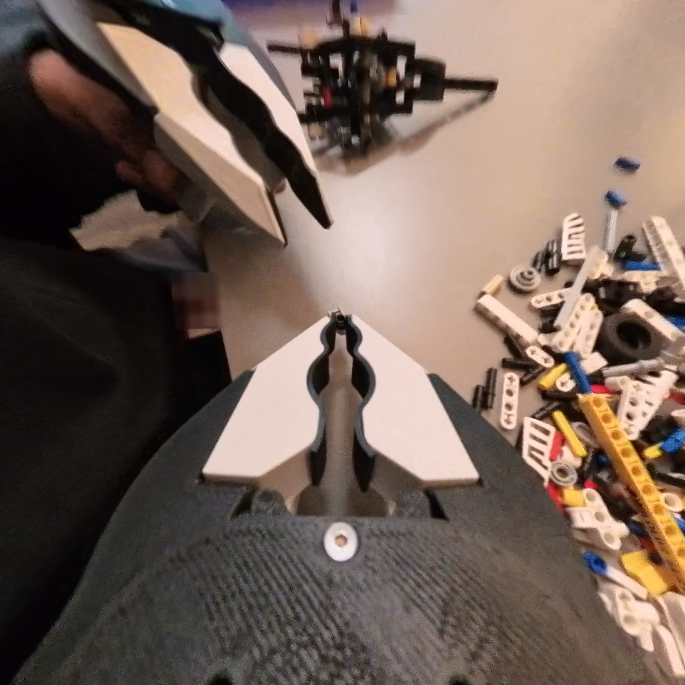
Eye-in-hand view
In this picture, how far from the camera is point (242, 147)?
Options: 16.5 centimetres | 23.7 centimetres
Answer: 16.5 centimetres
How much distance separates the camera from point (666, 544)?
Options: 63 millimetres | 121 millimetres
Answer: 121 millimetres
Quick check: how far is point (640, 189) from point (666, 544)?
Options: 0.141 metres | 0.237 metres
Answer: 0.237 metres
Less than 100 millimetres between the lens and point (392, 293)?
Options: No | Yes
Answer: No
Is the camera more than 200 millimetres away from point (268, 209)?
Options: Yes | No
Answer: No
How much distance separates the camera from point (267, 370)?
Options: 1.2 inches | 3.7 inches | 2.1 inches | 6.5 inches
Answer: 3.7 inches
